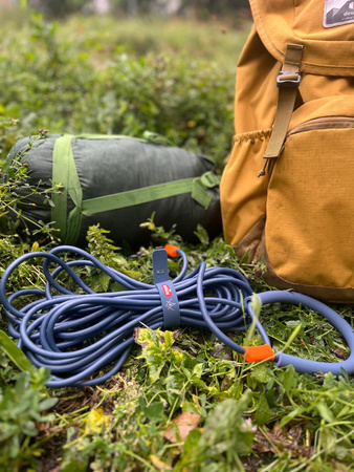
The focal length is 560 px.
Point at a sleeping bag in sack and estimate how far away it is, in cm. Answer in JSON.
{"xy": [118, 187], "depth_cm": 89.5}
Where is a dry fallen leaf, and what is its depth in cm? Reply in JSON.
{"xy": [182, 426], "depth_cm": 67.2}
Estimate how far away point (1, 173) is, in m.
0.829
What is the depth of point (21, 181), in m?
0.841
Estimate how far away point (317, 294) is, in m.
0.829
